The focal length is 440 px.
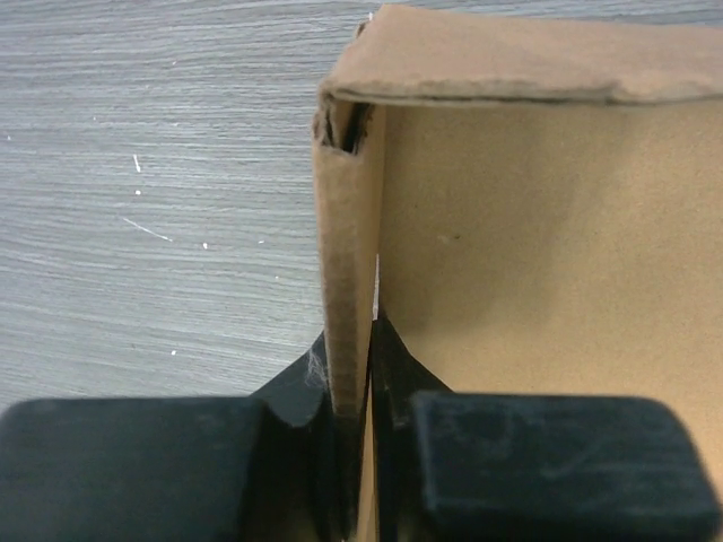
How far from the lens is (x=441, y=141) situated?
0.608 ft

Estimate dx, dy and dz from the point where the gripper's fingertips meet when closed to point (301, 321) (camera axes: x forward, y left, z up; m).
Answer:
(0.105, 0.033, -0.011)

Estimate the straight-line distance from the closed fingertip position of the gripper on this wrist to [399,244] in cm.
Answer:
6.4

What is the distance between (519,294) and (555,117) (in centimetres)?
7.7

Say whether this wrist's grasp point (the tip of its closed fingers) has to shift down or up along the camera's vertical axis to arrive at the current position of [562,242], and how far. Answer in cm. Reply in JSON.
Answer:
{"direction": "up", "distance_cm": 3.0}

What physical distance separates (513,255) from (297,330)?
0.126m

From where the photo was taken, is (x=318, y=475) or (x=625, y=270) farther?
(x=625, y=270)

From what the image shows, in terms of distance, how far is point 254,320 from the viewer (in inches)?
10.29

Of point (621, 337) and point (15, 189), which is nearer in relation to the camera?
point (621, 337)

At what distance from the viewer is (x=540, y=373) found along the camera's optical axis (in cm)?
21.4

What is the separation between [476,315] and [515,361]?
0.102ft

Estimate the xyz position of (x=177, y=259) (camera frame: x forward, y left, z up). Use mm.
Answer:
(269, 112, 9)

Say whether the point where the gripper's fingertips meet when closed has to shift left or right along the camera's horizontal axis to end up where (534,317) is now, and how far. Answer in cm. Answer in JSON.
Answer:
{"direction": "right", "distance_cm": 8.2}

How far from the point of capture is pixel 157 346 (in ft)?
0.921

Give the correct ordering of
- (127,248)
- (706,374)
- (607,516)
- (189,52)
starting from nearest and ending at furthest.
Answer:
(607,516), (706,374), (189,52), (127,248)

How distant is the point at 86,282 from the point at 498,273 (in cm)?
25.9

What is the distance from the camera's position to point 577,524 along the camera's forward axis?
0.029m

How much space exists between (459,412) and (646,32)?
0.653 feet

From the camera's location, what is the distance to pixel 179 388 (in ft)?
0.921

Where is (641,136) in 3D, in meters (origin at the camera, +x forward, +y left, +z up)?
(0.173, -0.110, 0.054)

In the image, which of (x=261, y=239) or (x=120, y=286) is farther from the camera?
(x=120, y=286)

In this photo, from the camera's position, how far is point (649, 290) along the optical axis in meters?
0.192

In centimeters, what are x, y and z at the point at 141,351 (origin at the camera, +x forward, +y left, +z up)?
(28.4, 14.3, -5.1)

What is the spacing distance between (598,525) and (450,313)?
0.184 metres

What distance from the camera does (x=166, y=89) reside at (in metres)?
0.257

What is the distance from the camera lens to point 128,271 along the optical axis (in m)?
0.279

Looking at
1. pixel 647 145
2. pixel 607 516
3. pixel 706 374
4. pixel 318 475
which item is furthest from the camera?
pixel 706 374
